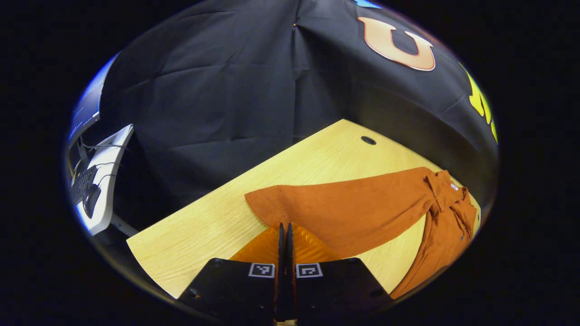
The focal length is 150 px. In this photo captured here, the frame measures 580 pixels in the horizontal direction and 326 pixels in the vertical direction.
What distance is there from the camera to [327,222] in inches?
6.71

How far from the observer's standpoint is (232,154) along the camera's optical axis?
57.1cm

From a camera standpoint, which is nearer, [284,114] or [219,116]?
[219,116]

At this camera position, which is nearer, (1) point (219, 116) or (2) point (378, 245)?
(2) point (378, 245)

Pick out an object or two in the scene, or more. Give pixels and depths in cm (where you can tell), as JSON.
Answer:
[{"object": "wooden table", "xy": [316, 154], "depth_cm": 30.6}, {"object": "small white label", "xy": [453, 187]}, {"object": "white desk", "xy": [106, 181]}, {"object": "rust-orange dress", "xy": [357, 208], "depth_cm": 19.3}]

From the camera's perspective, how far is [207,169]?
22.22 inches

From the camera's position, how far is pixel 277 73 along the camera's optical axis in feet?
1.421

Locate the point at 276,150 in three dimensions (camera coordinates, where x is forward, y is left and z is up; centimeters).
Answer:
(63.4, 5.6, 8.2)

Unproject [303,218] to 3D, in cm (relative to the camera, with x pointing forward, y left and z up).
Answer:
(17.2, -1.8, -7.5)

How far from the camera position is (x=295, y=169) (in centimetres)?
25.8

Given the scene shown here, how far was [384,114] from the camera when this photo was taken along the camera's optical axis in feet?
1.312

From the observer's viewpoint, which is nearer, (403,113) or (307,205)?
(307,205)

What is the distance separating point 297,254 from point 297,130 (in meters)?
0.585

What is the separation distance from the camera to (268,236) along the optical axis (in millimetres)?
111

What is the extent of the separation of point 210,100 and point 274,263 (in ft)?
1.803

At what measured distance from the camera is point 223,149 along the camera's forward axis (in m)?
0.544

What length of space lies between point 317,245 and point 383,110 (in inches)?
20.46

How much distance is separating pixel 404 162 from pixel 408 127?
16.3cm
